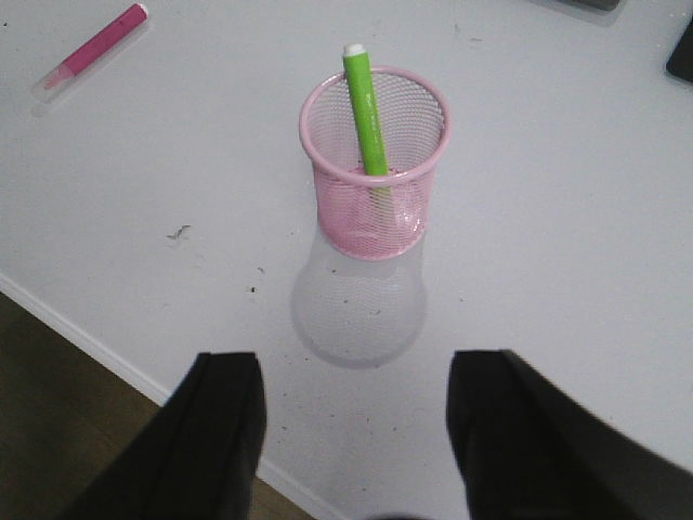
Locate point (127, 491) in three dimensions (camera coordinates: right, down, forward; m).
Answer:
(-0.030, 0.034, 0.076)

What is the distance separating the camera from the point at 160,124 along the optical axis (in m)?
0.45

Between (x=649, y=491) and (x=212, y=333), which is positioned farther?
(x=212, y=333)

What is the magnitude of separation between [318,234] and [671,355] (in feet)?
0.80

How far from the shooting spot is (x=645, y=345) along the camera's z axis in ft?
1.13

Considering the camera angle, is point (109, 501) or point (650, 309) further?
point (650, 309)

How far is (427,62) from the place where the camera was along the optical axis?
47.6 centimetres

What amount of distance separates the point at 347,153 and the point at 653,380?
0.25m

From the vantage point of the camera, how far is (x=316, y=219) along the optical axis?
399 millimetres

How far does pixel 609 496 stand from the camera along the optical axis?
69mm

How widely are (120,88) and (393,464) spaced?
0.38 m

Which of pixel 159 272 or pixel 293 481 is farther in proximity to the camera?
pixel 159 272

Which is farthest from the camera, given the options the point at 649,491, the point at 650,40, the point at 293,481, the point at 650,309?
the point at 650,40

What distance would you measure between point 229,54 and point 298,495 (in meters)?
0.37

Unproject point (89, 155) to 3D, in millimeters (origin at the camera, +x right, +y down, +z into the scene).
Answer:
(-205, -74, 434)

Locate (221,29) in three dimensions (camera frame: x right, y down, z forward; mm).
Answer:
(-114, -204, 505)

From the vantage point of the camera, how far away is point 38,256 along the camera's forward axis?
390mm

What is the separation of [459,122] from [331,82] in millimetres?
153

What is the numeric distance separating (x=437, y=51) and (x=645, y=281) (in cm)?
26.0

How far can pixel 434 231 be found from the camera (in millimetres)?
390

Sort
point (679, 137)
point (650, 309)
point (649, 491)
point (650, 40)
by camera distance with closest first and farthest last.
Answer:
1. point (649, 491)
2. point (650, 309)
3. point (679, 137)
4. point (650, 40)

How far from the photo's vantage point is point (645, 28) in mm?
488

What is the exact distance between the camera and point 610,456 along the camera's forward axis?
77 millimetres
